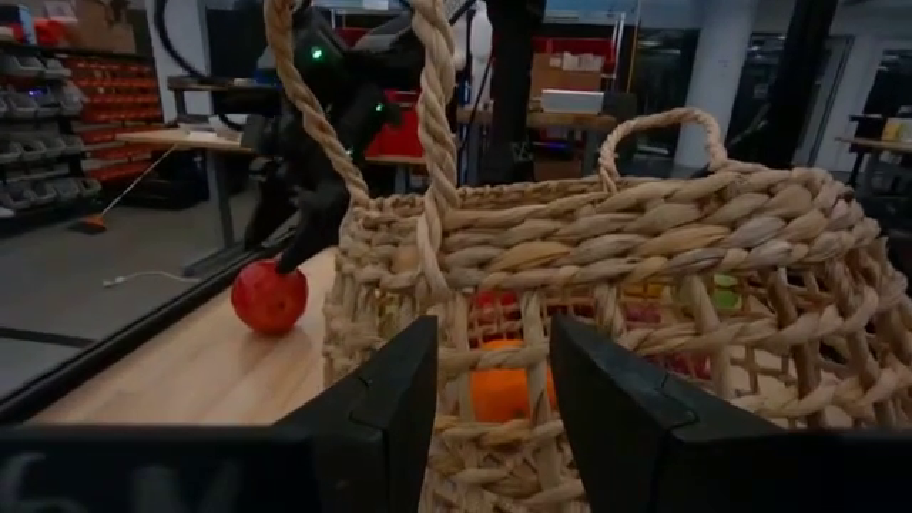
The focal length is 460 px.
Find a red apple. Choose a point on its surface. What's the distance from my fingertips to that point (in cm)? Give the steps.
Where the fingertips would meet: at (502, 342), depth ~ 11.0 cm
Red apple: at (267, 292), depth ~ 47.0 cm
Ahead = object depth - fingertip depth = 47.0 - 11.0 = 36.0 cm
Right of the fingertips ~ -20.6 cm
Down from the fingertips ~ 1.3 cm
Straight-line distance = sqrt(ahead**2 + right**2 + down**2) = sqrt(36.0**2 + (-20.6)**2 + 1.3**2) = 41.5 cm
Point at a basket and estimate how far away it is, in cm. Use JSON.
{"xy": [723, 268], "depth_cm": 13.3}
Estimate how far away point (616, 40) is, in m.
3.410
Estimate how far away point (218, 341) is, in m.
0.483
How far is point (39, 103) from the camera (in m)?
3.311
